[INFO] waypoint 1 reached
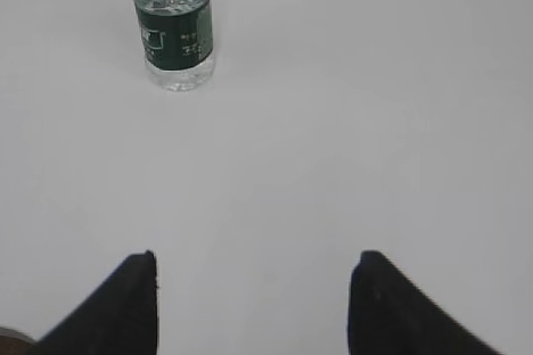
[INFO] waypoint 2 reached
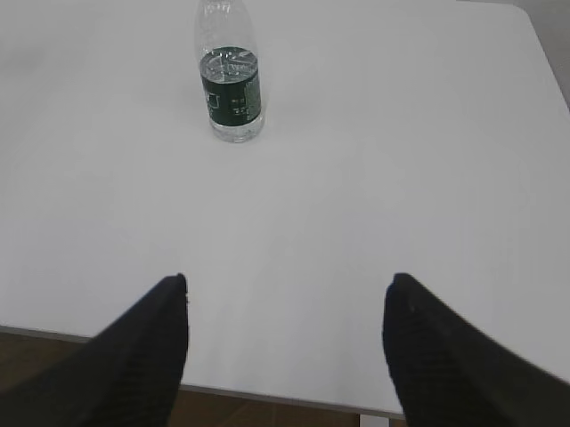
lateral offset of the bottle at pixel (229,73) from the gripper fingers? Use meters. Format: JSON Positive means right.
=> {"right_m": -0.042}
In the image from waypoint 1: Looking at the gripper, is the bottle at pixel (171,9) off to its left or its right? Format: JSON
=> {"answer": "left"}
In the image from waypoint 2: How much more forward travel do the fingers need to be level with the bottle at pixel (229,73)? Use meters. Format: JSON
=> {"answer_m": 0.308}
